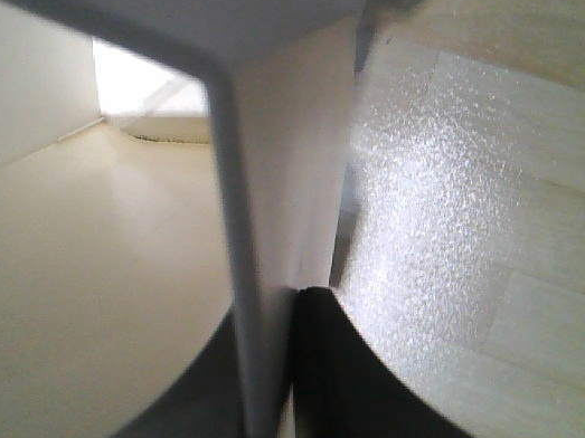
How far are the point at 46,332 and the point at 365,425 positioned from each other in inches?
9.29

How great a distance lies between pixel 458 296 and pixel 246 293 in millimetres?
736

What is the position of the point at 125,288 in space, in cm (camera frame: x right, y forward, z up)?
(-9.2, 30.7, -3.9)

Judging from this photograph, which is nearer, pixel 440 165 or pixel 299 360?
pixel 299 360

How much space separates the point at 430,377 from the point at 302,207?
0.759 meters

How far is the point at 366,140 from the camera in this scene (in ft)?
2.607

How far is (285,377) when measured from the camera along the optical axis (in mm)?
134

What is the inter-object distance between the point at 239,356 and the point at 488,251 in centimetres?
74.3

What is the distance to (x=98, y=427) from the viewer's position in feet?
0.678

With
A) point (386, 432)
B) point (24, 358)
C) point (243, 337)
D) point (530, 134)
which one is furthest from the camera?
point (530, 134)

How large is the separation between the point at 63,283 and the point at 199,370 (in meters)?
0.254

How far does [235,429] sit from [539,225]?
0.775 m

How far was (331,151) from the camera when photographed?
6.25 inches

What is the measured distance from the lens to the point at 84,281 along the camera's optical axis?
1.025 ft

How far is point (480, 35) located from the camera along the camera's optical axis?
2.475ft

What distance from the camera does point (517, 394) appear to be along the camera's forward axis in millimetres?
788

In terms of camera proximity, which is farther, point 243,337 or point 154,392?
point 154,392

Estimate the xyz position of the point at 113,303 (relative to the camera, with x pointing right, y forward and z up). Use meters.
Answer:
(-0.095, 0.295, -0.045)

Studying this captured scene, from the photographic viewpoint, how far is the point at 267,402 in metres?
0.094

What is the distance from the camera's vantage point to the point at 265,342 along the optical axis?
94mm

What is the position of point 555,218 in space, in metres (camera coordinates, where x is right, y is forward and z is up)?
(0.355, 0.758, 0.002)

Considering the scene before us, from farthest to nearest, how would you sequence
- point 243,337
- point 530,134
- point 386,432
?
point 530,134, point 243,337, point 386,432
